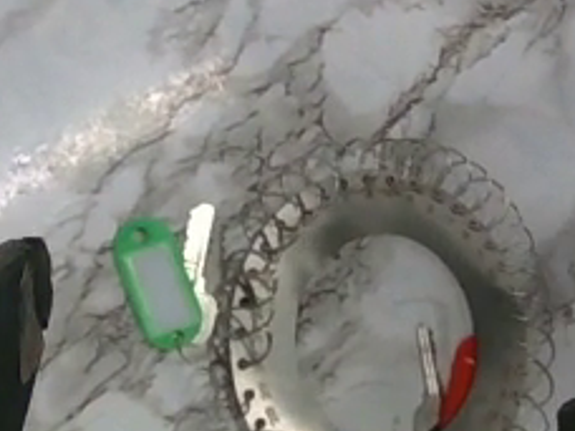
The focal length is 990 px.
Query: Which side edge of the image, left or right, would the green-tagged key seen at <162, 296> reach first if pushed sideways along the shortest route out?
1: right
2: left
Result: 2: left
Query: Is more or less of the green-tagged key seen at <162, 296> found on the photo's right half than on its left half?
1: more
2: less
Result: 2: less
